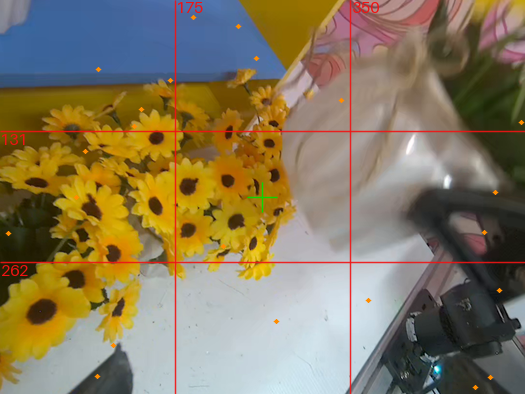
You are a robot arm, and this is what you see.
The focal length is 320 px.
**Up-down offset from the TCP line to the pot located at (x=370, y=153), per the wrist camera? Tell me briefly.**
About 37 mm up.

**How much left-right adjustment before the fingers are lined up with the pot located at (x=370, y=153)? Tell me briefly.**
Roughly 37 mm right.

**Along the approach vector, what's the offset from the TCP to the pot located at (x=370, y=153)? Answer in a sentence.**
I'd say 69 mm.

